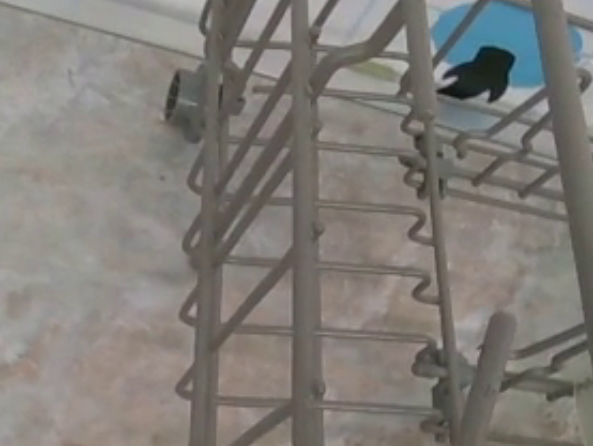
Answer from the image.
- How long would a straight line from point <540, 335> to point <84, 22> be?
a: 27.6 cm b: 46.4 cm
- a: 27.6 cm
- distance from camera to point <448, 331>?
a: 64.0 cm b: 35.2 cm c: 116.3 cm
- b: 35.2 cm
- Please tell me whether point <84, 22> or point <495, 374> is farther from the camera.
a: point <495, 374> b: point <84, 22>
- b: point <84, 22>
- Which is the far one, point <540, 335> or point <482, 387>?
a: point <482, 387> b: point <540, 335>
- b: point <540, 335>
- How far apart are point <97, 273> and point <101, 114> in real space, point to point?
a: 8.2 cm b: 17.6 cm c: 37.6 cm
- a: 8.2 cm
